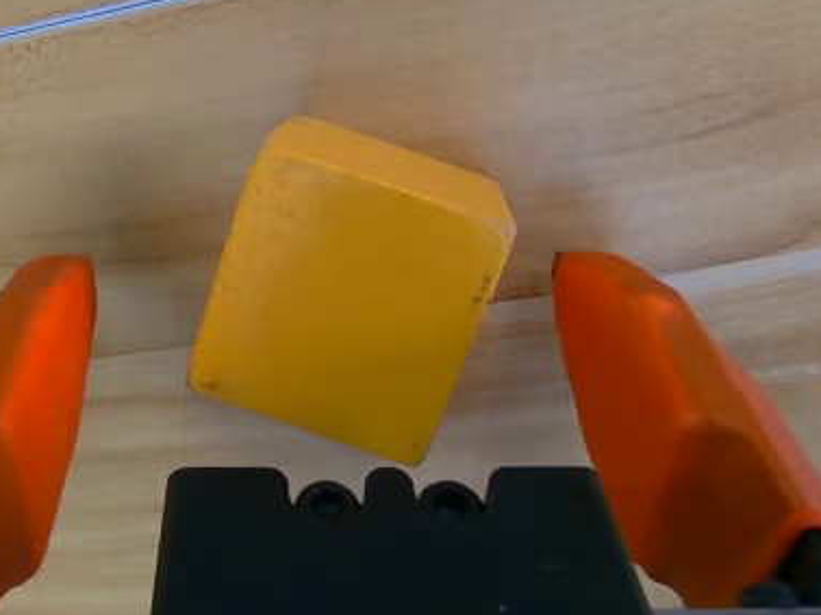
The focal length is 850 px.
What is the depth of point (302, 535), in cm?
7.6
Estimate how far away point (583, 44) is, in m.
0.146
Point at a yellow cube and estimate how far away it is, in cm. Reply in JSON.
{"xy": [365, 250], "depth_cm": 12.1}
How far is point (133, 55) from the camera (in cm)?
15.7
